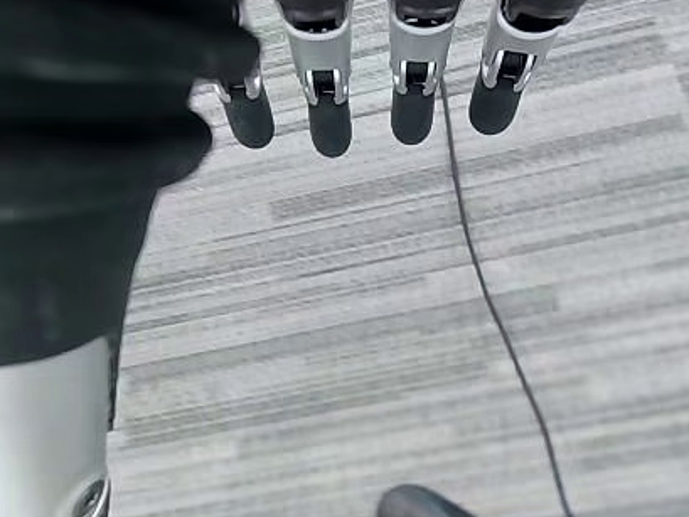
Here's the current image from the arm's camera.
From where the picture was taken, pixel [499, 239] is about 63 cm away.
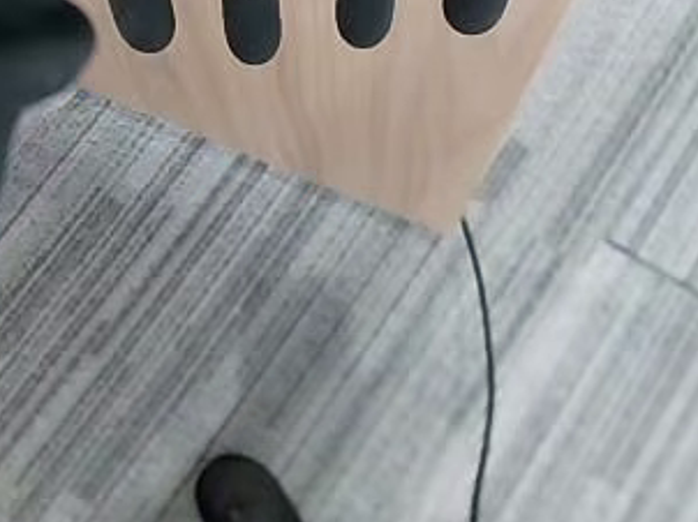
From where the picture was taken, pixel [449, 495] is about 63 cm away.
